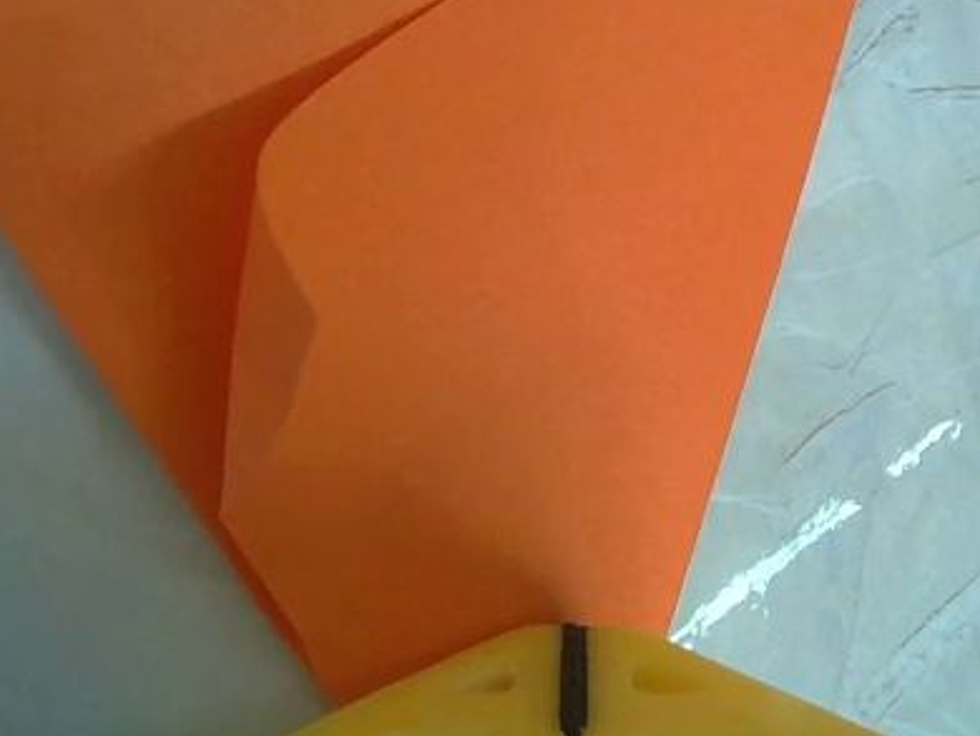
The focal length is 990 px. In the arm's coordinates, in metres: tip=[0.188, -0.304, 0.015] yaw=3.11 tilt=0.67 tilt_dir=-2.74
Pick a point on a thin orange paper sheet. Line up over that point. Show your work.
Thin orange paper sheet: pixel (375, 56)
Going straight down, the gripper lands at: (556, 671)
Error right in the picture ≈ -0.018 m
Error up in the picture ≈ 0.057 m
Picture right, in the arm's axes = (cos(yaw), sin(yaw)) = (cos(3.11), sin(3.11)) = (-1.000, 0.032)
Picture up, in the arm's axes = (-sin(yaw), cos(yaw)) = (-0.032, -1.000)
Move = error right × picture right + error up × picture up = -0.018 × (-1.000, 0.032) + 0.057 × (-0.032, -1.000) = (0.016, -0.058) m
Target = tip + move = (0.188, -0.304) + (0.016, -0.058) = (0.204, -0.362) m
Distance to move = √(0.016² + (-0.058)²) = 0.060 m
Lined up before moving (within 0.02 m)? 0.060 ≥ 0.02, so no
